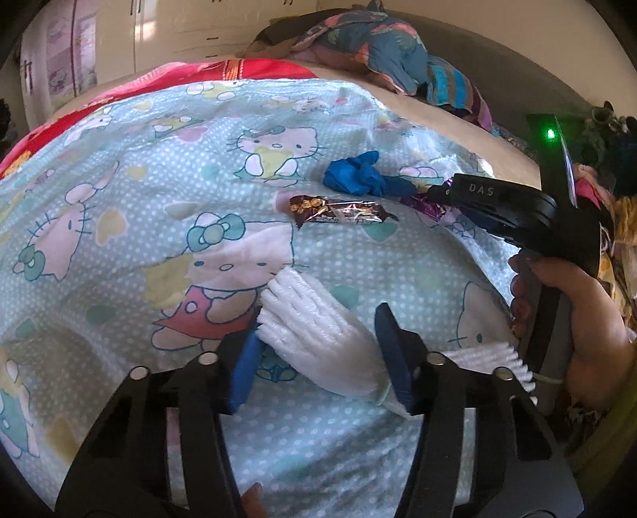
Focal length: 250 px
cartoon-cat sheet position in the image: (x=159, y=199)
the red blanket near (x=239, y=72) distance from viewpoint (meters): 0.437
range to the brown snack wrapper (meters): 0.177
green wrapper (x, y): Not found
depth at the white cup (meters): White cup not visible
